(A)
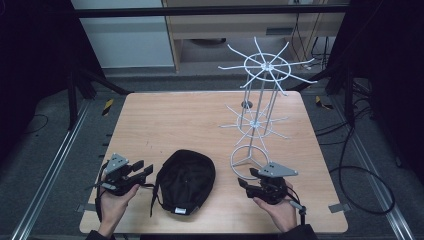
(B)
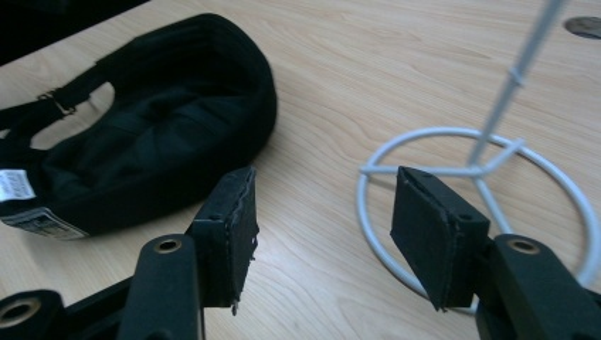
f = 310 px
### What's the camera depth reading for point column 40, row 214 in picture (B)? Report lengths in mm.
About 177 mm from the camera.

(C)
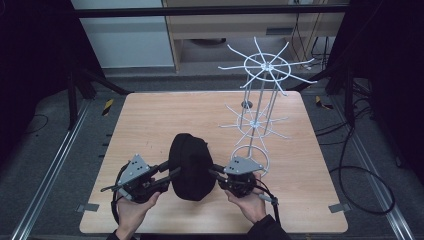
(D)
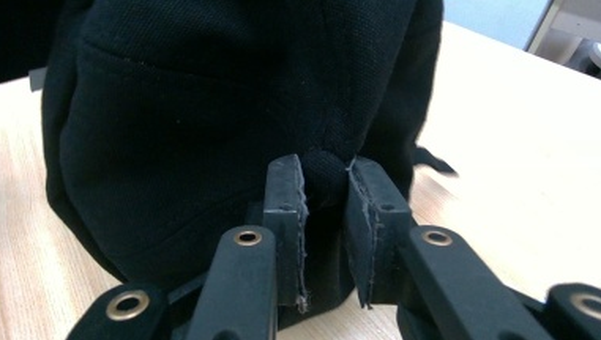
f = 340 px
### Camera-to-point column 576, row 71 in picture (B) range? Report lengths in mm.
268 mm, roughly.

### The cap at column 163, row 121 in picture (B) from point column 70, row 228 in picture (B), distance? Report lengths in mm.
About 96 mm, straight-line.

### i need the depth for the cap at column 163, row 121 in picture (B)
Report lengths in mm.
I'd estimate 239 mm.

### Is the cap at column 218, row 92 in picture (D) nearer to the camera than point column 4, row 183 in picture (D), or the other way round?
The cap at column 218, row 92 in picture (D), by the look of it.

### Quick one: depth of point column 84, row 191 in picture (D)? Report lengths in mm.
116 mm.

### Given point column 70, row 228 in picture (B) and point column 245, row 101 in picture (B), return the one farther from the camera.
Point column 245, row 101 in picture (B), I'd say.

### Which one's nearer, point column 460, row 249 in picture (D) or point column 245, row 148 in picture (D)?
The closer one is point column 460, row 249 in picture (D).

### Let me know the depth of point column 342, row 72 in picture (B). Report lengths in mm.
Point column 342, row 72 in picture (B) sits about 303 mm away.

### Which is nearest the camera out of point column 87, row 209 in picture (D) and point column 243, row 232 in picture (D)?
Point column 243, row 232 in picture (D) is nearer the lens.

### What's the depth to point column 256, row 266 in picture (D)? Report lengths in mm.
The camera is 61 mm from point column 256, row 266 in picture (D).

